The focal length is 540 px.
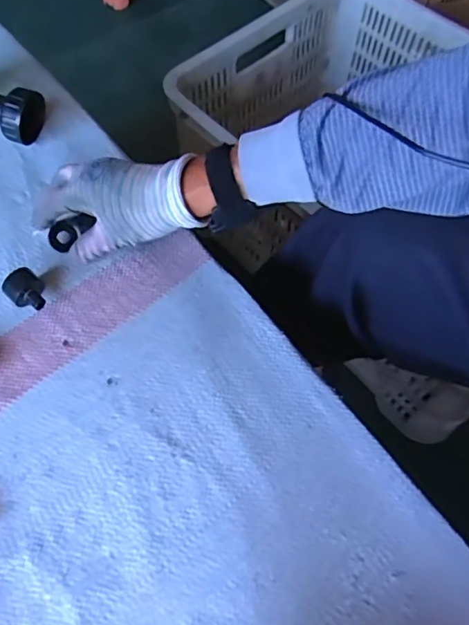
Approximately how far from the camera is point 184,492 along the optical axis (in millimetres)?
409

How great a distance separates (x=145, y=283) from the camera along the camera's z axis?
48.5 centimetres

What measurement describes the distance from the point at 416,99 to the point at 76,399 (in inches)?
13.22

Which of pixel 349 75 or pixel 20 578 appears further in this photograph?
pixel 349 75

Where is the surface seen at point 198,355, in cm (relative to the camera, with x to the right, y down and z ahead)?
(-3.1, 3.5, 45.6)

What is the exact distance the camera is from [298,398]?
0.443 meters

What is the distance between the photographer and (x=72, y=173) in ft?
1.494

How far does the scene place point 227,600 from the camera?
14.98 inches

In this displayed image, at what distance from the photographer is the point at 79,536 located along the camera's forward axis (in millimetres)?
397

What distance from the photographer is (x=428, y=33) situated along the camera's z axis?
0.843 meters

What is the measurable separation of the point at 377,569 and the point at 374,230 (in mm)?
242

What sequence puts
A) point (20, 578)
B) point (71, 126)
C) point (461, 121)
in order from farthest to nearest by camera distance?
point (71, 126) > point (20, 578) > point (461, 121)

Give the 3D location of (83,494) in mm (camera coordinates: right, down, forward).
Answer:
(-114, 135, 408)

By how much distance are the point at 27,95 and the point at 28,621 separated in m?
0.469

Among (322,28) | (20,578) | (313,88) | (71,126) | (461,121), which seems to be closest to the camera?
(461,121)

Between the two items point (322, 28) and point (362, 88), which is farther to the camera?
point (322, 28)

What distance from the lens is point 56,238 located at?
0.490 meters

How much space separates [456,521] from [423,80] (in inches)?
26.48

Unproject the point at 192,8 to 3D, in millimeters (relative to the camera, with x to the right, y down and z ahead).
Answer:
(-114, -824, 1381)

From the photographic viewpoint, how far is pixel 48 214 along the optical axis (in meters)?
0.463

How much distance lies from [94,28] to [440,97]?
133.7cm

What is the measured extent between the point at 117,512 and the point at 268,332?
185 mm

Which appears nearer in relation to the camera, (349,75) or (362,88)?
(362,88)
